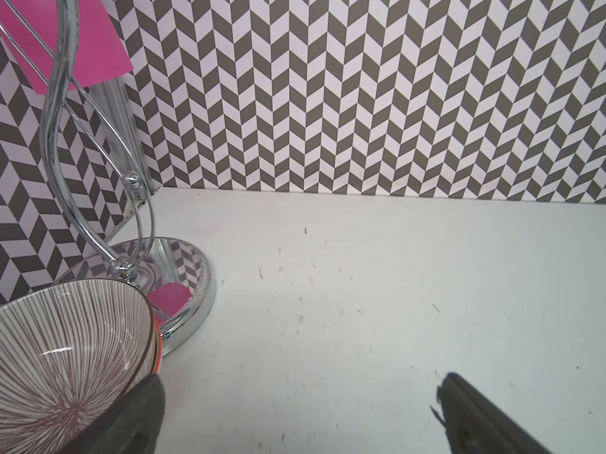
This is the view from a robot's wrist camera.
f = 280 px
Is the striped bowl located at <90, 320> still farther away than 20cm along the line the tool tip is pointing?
No.
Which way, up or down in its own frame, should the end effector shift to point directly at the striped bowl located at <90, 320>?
down
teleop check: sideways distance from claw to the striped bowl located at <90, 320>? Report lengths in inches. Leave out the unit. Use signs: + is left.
+6.8
